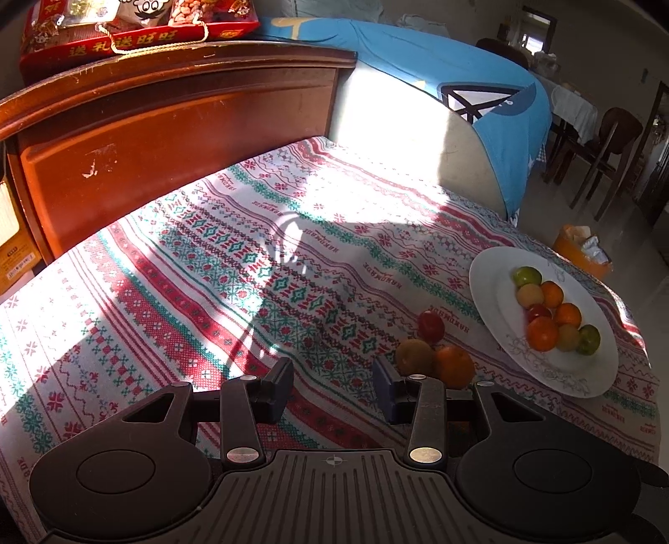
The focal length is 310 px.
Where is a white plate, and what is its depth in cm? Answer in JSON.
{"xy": [575, 375], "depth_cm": 21.4}
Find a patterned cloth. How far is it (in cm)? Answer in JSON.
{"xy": [310, 252], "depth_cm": 27.5}
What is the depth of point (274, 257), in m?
0.266
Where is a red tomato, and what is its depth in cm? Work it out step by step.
Position in the image: (430, 325)
Edges: (417, 327), (444, 327)
Span in the image = 444 - 417 = 27 px
Real span: about 2.1 cm
Depth = focal length * real span / span in the image = 310 * 2.1 / 27 = 24.1 cm
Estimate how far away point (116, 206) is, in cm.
24.3
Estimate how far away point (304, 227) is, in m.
0.302
